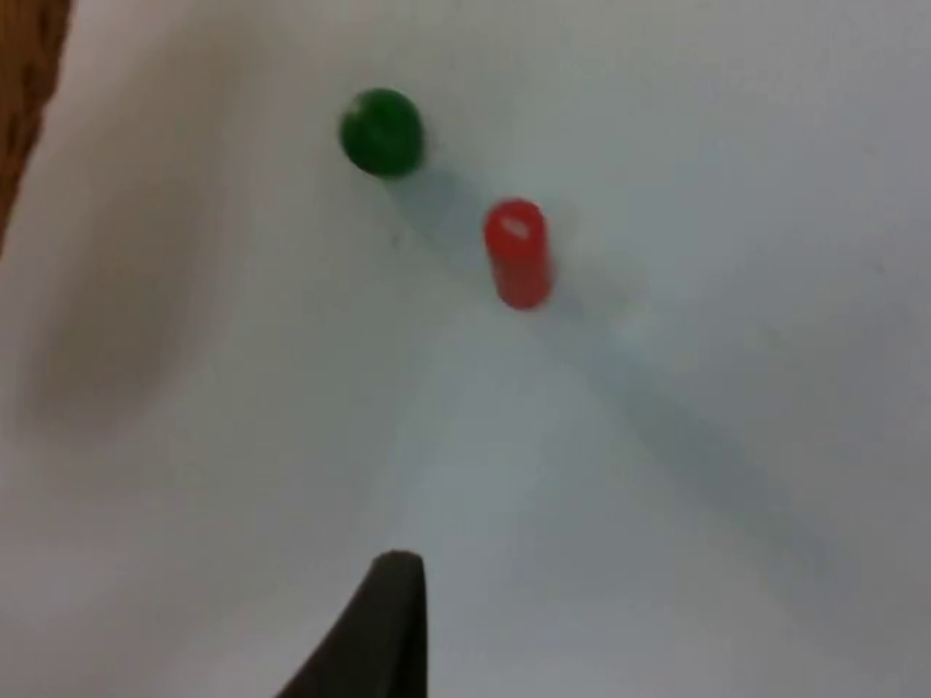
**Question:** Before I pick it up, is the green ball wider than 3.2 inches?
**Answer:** No.

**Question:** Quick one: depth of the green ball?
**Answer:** Roughly 17.8 inches.

